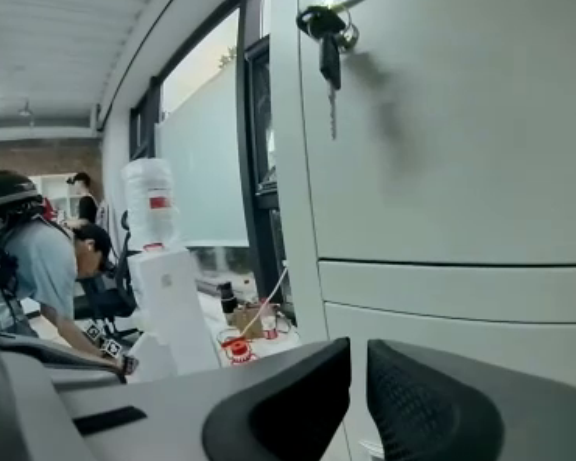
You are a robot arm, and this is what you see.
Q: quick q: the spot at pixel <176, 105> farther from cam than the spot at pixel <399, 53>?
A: Yes.
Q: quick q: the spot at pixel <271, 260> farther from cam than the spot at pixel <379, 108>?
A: Yes.
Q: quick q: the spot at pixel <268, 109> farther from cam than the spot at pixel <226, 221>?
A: No.
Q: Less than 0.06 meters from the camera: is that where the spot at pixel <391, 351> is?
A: No.
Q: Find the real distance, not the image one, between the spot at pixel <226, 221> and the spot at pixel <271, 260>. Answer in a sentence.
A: A string stretched from the spot at pixel <226, 221> to the spot at pixel <271, 260> would measure 0.5 meters.
